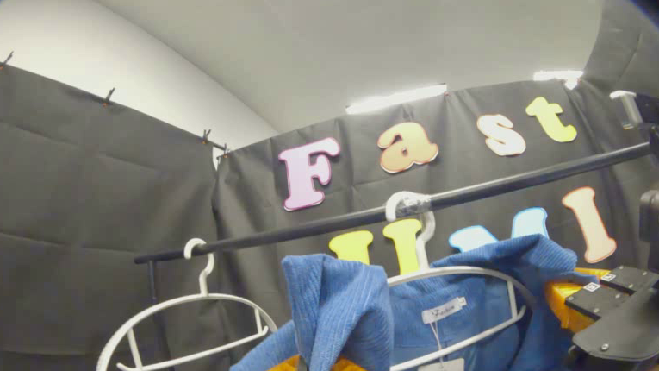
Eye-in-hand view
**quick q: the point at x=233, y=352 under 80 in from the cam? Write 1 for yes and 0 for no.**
1

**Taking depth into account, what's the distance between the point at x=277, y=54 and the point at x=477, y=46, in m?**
1.858

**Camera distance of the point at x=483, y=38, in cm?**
184.8

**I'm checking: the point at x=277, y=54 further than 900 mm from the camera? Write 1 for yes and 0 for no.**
1

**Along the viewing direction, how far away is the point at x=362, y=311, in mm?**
119

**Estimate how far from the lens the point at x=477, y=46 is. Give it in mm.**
1958

